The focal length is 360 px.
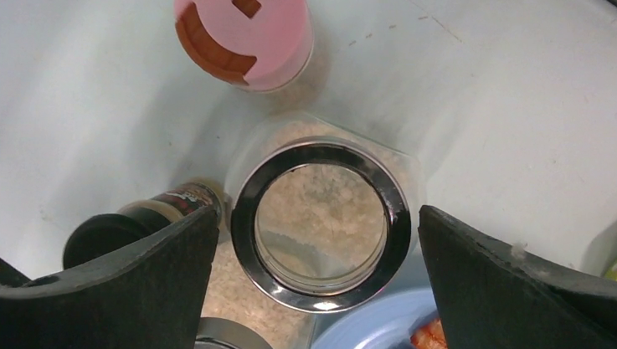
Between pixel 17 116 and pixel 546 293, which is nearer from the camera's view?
pixel 546 293

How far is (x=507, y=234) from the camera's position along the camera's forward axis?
234 millimetres

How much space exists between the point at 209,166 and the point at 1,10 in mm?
168

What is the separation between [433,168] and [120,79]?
8.35 inches

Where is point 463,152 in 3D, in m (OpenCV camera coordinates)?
(0.100, -0.014, 0.228)

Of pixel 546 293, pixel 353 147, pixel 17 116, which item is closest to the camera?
pixel 546 293

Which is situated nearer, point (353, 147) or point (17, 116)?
point (353, 147)

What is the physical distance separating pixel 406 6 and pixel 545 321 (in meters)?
0.20

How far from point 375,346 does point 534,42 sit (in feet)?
0.73

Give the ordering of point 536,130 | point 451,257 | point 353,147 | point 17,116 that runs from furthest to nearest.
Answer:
point 17,116 → point 536,130 → point 353,147 → point 451,257

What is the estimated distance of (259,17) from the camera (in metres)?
0.12

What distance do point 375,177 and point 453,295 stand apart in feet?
0.15

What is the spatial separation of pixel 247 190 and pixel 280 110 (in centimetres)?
10.7

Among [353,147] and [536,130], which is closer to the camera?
[353,147]

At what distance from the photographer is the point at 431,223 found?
0.13 meters

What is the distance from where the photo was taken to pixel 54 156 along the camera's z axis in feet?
0.81

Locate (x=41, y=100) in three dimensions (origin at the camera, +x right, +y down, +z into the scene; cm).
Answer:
(-17.9, -5.0, 24.4)

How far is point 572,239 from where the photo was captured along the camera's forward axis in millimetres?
231

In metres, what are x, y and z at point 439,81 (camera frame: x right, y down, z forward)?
(0.083, -0.058, 0.223)

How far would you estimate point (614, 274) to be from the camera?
0.714ft

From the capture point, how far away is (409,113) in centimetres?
22.7

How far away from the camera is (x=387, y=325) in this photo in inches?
9.59

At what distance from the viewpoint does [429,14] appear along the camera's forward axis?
0.22 meters
